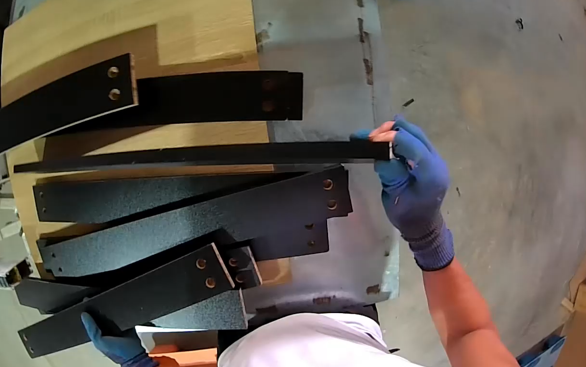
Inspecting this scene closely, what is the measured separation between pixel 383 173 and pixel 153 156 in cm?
36.1

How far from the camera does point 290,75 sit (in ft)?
1.404

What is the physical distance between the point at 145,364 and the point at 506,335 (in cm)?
276.7

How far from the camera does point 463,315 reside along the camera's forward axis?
1.017 ft

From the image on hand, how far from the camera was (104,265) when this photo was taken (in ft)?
1.428

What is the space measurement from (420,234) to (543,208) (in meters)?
2.189

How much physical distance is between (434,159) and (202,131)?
13.34 inches

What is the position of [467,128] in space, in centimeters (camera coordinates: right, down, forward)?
(91.9, -29.8, 135.3)

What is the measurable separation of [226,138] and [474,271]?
5.850 feet

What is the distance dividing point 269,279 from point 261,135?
25.4 centimetres

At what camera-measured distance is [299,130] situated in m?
0.481

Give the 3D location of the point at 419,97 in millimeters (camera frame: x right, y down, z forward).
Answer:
(604, -419, 1293)

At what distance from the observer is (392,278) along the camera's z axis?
0.553 m

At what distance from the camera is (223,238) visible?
44.0 cm

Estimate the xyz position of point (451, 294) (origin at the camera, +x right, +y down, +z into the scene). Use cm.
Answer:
(19.9, 14.1, 31.6)

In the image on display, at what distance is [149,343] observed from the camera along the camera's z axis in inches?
54.10

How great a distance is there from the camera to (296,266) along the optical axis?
1.747ft

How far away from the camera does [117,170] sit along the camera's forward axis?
449mm
